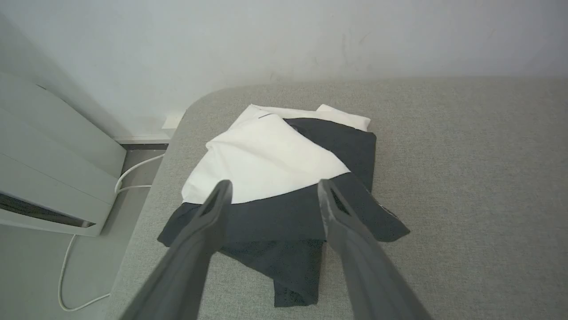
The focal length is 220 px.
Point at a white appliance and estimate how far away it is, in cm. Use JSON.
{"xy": [44, 177], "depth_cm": 52.6}
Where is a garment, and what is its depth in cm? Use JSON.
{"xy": [275, 177], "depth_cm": 20.9}
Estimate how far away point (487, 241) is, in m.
0.196
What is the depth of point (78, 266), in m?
0.665
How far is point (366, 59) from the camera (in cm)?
45.5
